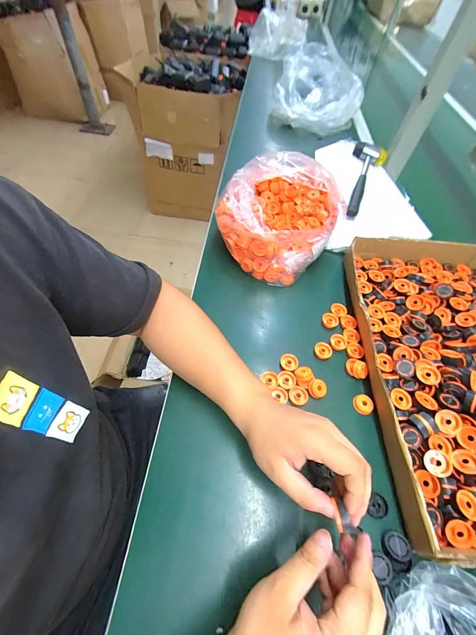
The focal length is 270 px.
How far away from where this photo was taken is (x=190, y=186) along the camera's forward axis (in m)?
1.627

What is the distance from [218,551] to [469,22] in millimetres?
849

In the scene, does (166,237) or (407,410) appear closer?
(407,410)

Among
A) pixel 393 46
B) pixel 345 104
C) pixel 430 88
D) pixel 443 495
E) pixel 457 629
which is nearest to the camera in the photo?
pixel 457 629

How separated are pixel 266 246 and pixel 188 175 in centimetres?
138.6

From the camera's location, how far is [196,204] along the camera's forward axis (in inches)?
66.40

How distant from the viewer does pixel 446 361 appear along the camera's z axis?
1.208 feet

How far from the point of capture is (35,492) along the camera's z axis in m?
0.249

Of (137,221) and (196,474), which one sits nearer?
(196,474)

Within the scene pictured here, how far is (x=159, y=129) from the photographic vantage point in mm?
1450

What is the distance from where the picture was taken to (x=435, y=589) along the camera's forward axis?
0.785 feet

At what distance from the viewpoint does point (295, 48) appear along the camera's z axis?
125.9 centimetres

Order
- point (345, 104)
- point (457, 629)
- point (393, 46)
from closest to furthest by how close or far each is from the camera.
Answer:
point (457, 629) < point (345, 104) < point (393, 46)

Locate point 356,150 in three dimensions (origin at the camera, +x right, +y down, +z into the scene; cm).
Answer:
(29.2, -41.0, 66.1)

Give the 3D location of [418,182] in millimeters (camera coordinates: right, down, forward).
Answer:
(587, -436, 871)

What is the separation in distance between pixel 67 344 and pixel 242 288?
1.060 feet

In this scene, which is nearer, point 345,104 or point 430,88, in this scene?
point 430,88

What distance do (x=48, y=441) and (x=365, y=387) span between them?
15.60 inches

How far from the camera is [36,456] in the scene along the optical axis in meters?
0.253

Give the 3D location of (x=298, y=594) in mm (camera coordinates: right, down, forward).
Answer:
(45, 209, 203)

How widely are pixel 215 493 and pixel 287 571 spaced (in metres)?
0.120

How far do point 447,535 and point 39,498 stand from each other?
41.4cm

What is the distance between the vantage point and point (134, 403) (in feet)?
1.644
